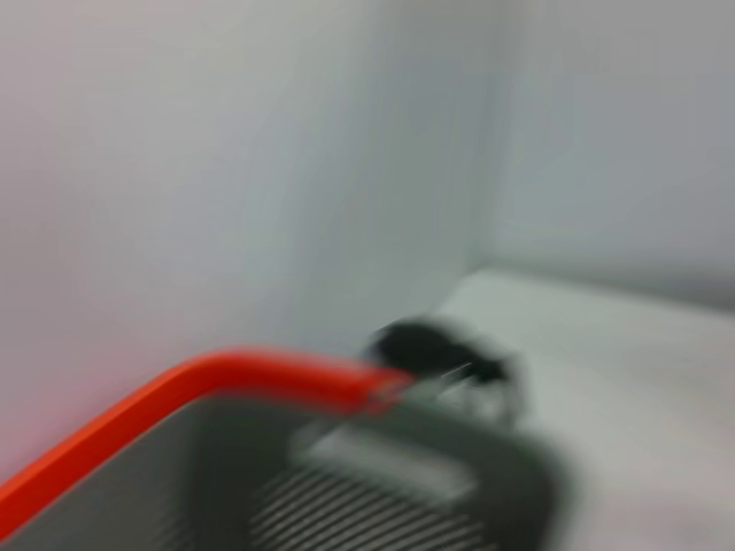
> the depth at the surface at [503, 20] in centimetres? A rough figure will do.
80
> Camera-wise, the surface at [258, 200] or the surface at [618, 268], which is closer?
surface at [258, 200]
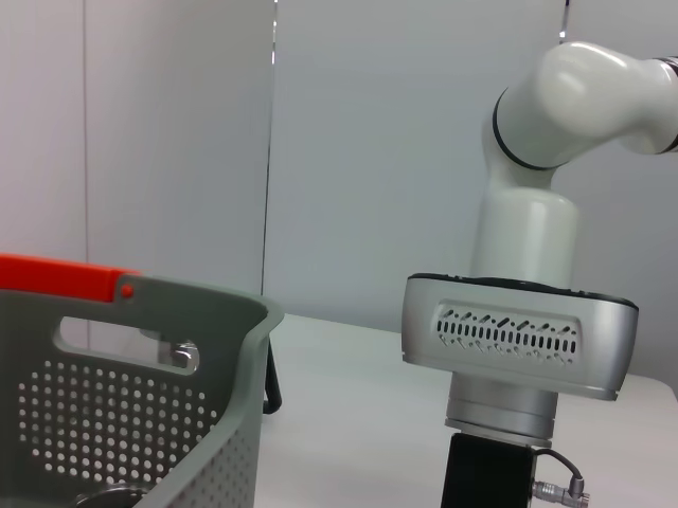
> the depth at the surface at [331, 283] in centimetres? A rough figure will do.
97
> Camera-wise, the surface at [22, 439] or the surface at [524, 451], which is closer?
surface at [524, 451]
